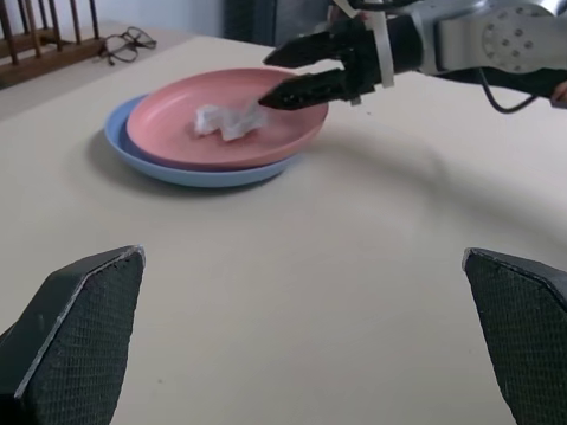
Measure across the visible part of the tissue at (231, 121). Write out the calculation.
True size ~ 7.6 cm
Endpoints: (194, 125), (268, 118)
Size in pixels = sqrt((268 - 194)**2 + (125 - 118)**2) = 74 px
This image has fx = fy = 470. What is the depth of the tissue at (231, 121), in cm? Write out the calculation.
Depth = focal length * true size / size in pixels = 470 * 7.6 / 74 = 48.3 cm
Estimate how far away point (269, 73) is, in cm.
50.4
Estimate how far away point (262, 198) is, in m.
0.39
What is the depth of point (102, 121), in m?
0.49
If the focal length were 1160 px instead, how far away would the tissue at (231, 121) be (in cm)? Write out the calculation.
Depth = focal length * true size / size in pixels = 1160 * 7.6 / 74 = 119.1 cm
